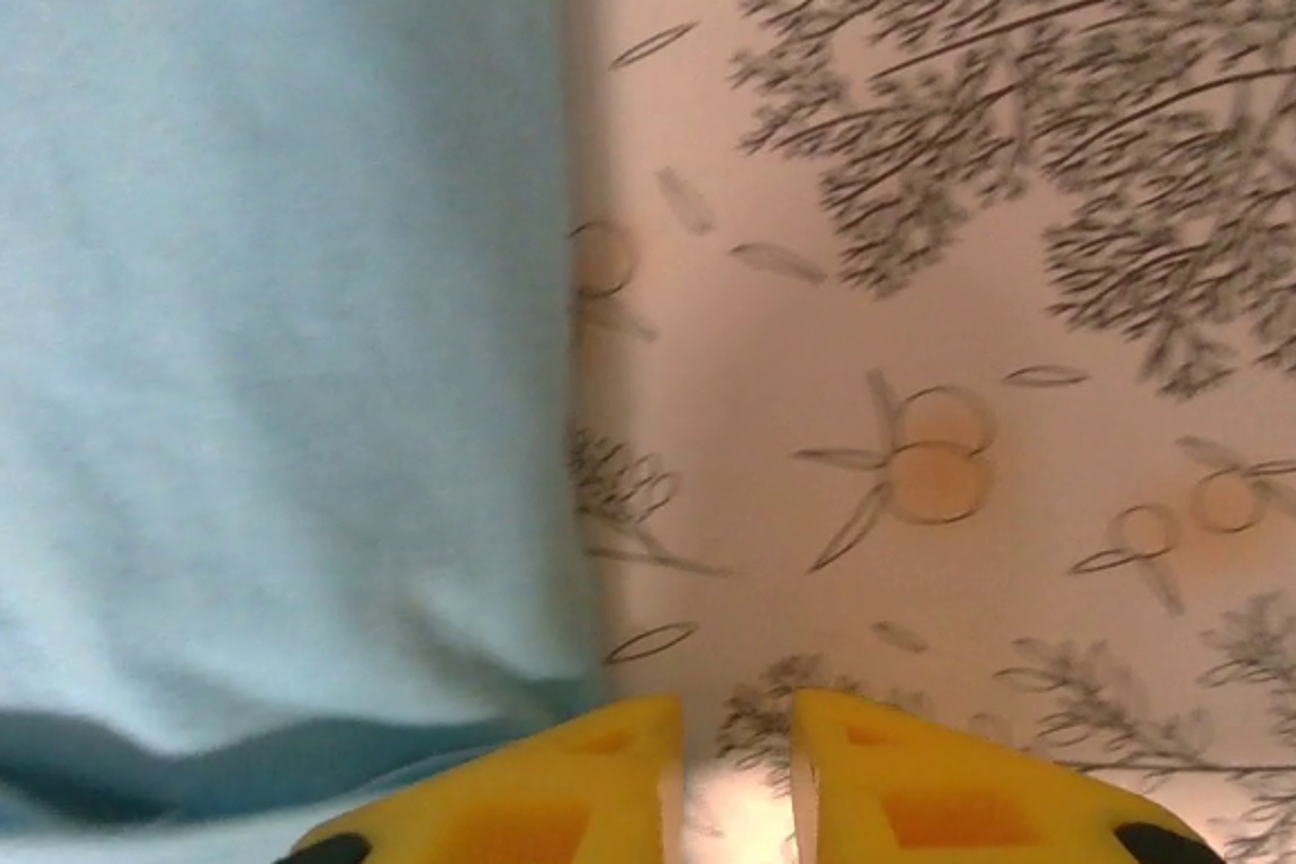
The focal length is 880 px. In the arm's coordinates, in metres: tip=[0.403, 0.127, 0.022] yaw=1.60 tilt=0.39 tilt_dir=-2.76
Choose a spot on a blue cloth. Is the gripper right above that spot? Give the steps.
Blue cloth: pixel (298, 583)
Spot straight below the gripper: (745, 704)
Error right in the picture ≈ -0.051 m
Error up in the picture ≈ 0.014 m
Picture right, in the arm's axes = (cos(yaw), sin(yaw)) = (cos(1.60), sin(1.60)) = (-0.029, 1.000)
Picture up, in the arm's axes = (-sin(yaw), cos(yaw)) = (-1.000, -0.029)
Move = error right * picture right + error up * picture up = -0.051 * (-0.029, 1.000) + 0.014 * (-1.000, -0.029) = (-0.013, -0.051) m
Target = tip + move = (0.403, 0.127) + (-0.013, -0.051) = (0.390, 0.076) m
Length of the move = sqrt((-0.013)^2 + (-0.051)^2) = 0.053 m
Lined up (within 0.02 m)? 0.053 >= 0.02, so no
